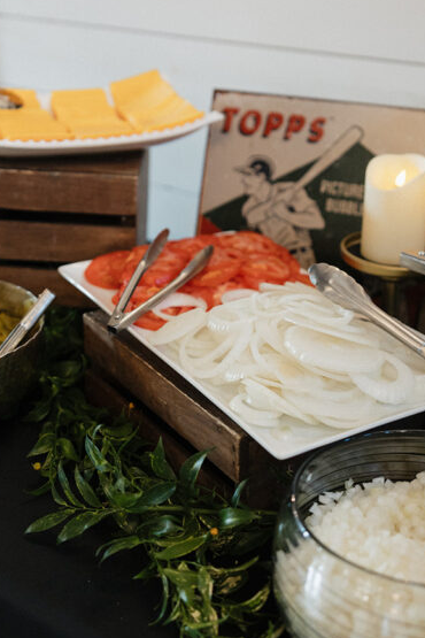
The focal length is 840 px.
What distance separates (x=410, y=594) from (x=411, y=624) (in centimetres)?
2

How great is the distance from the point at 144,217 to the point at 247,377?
514 mm

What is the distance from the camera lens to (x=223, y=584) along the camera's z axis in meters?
0.66

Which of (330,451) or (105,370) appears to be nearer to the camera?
(330,451)

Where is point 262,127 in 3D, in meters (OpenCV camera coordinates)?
(0.07, -0.28, 1.22)

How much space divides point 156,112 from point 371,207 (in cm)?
38

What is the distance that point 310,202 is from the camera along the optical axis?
1.19 metres

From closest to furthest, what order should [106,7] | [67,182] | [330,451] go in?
[330,451] < [67,182] < [106,7]

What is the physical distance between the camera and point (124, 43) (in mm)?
1617

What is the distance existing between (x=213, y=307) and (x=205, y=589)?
0.31 metres

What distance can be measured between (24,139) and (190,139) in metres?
0.60

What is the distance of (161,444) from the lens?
30.0 inches

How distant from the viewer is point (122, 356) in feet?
2.78

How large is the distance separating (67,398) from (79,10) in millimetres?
1029

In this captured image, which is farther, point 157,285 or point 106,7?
point 106,7

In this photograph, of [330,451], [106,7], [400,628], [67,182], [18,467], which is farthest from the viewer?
[106,7]

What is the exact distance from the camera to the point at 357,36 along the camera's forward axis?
53.1 inches

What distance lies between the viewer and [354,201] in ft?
3.83

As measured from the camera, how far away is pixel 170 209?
5.60 ft

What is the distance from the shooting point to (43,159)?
1.10 metres

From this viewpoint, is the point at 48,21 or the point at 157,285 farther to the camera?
the point at 48,21

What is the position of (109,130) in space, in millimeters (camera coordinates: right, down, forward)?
(-136, -250, 1103)

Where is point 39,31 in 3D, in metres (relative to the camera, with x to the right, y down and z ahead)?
(-0.36, -0.60, 1.73)
